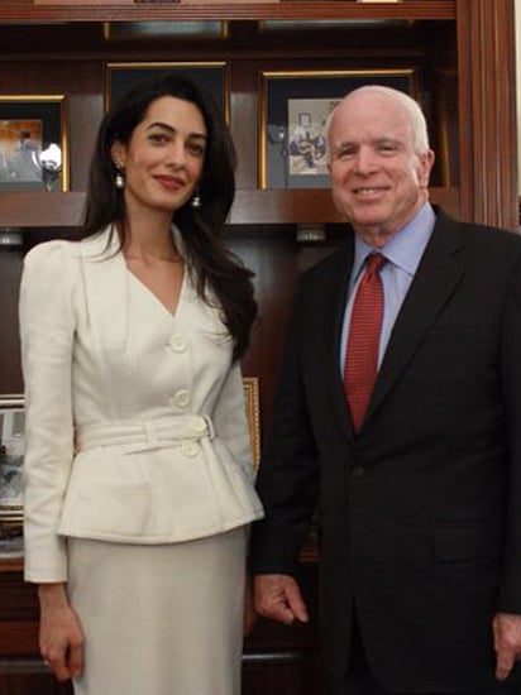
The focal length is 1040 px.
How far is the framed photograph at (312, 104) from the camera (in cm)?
229.5
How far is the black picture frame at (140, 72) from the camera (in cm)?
230.5
